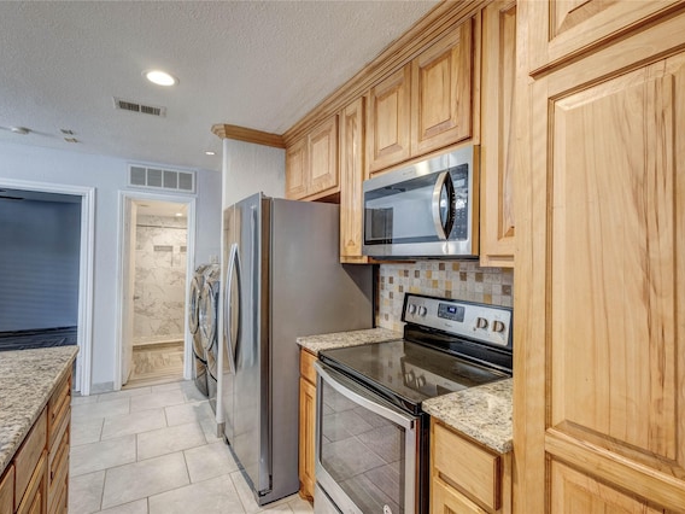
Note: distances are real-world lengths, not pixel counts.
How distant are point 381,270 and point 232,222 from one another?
3.47 ft

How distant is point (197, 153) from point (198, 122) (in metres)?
0.87

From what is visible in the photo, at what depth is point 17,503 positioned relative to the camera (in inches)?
38.9

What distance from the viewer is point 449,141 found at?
1418 millimetres

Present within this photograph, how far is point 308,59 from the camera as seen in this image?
71.7 inches

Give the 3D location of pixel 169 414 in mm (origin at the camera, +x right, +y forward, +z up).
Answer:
(-1514, 3200, -1381)

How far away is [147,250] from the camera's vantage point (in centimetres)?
609

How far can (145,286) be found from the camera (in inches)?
238

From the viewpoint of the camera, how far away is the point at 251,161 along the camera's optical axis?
283 cm

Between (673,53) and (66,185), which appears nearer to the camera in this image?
(673,53)

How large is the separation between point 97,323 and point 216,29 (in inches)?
129

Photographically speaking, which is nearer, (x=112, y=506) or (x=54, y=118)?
(x=112, y=506)

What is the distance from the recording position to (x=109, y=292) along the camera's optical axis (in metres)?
3.74

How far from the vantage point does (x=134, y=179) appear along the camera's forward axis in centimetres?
380

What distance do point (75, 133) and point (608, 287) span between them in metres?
3.73

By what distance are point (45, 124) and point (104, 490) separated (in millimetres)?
2635

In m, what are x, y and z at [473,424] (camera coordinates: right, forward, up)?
(0.37, 1.01, -0.48)

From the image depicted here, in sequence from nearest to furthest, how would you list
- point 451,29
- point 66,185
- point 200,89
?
point 451,29 → point 200,89 → point 66,185

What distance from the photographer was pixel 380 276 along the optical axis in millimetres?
2372

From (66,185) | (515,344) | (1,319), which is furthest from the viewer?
(1,319)

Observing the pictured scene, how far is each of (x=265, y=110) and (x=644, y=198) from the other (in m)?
2.25

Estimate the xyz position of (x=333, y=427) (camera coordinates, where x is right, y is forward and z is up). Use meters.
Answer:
(-0.04, 1.68, -0.80)

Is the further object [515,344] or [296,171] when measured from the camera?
[296,171]
